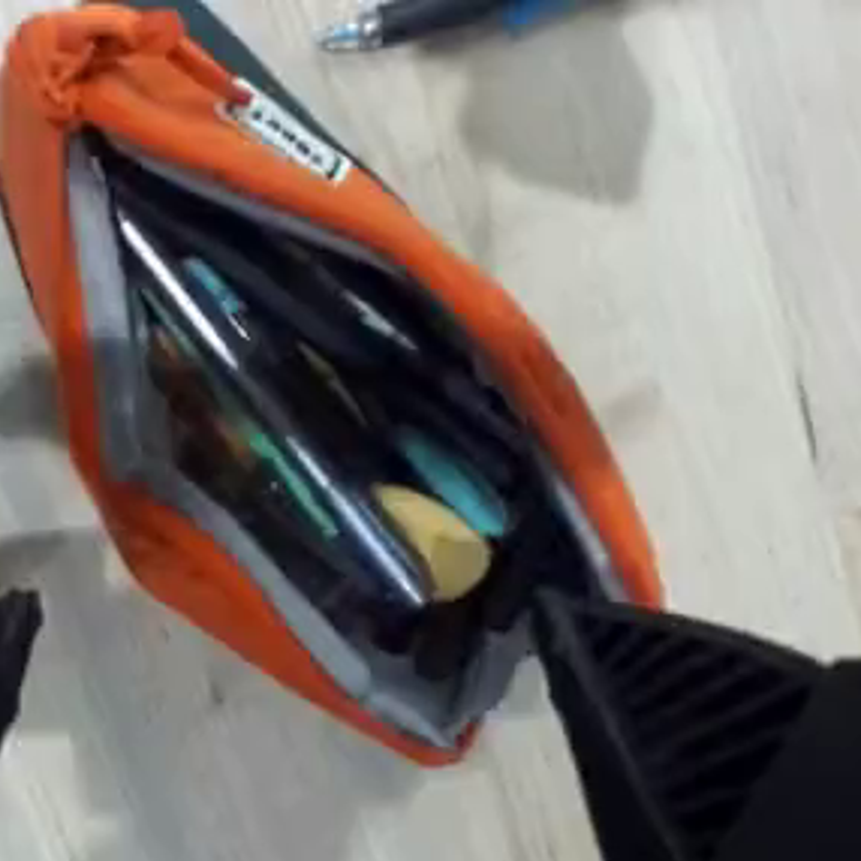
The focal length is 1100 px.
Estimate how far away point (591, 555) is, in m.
0.266
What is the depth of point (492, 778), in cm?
36.8
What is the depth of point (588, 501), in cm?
26.0
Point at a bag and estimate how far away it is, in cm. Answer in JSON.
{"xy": [124, 106], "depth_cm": 24.4}
